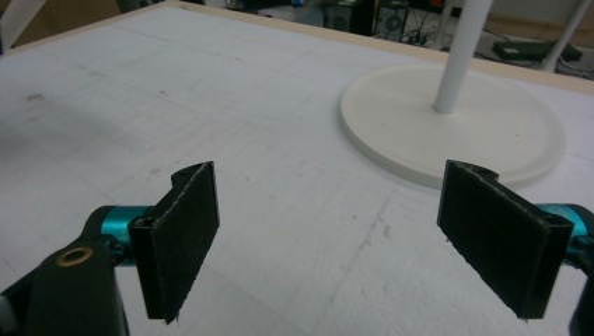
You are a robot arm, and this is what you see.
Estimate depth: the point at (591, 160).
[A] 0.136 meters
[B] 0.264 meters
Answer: [B]
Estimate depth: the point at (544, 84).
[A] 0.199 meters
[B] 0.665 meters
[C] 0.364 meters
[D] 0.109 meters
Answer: [C]
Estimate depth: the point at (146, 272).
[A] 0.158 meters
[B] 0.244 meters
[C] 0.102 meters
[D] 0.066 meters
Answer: [D]
